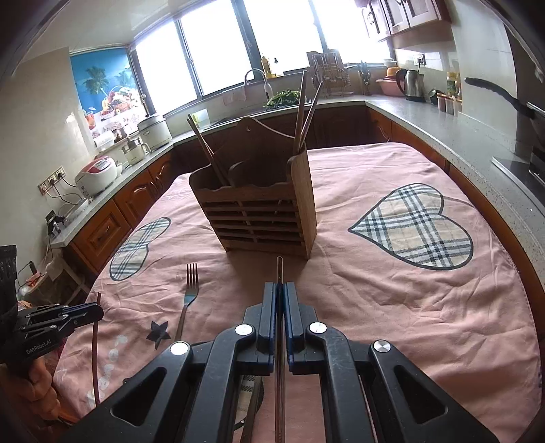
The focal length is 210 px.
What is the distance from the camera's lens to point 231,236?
1.037 ft

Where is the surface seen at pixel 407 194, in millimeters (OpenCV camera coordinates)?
(240, -72, 326)

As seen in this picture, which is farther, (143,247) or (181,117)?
(181,117)

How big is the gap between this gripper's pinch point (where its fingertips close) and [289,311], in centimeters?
4.3

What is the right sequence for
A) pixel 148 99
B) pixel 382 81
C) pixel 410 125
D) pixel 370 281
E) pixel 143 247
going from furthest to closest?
pixel 148 99 > pixel 382 81 > pixel 410 125 > pixel 143 247 > pixel 370 281

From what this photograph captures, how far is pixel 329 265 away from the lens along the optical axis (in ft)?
0.872

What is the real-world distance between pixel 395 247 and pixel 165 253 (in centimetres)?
39.8

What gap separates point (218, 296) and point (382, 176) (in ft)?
1.285

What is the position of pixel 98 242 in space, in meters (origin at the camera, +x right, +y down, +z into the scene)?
(-0.942, 0.044, 0.814)

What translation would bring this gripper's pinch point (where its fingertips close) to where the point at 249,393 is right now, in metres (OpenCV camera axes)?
(-0.028, 0.123, 0.034)

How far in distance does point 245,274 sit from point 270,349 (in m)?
0.223

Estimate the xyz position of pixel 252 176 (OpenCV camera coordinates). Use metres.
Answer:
(-0.031, -0.071, 0.253)

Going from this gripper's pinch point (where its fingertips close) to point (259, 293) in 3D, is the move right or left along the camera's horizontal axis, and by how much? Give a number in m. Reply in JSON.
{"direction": "left", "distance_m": 0.022}

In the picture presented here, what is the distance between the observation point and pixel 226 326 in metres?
0.228

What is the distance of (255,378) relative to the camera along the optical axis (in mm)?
175

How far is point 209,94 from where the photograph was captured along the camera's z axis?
5.704 ft

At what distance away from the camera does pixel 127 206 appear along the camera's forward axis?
40.32 inches

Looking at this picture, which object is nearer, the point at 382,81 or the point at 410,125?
the point at 410,125

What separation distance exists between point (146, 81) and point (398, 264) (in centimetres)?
286.8

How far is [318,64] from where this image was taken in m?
1.187

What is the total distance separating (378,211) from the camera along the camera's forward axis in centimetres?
31.8

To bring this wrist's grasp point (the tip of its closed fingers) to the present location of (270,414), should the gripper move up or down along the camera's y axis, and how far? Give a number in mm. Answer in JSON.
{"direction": "down", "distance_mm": 133}

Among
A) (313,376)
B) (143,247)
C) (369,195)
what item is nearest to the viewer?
(313,376)

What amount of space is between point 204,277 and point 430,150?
2.098 feet

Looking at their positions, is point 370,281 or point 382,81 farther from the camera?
point 382,81

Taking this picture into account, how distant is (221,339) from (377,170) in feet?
1.532

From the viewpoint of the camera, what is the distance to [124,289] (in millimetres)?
314
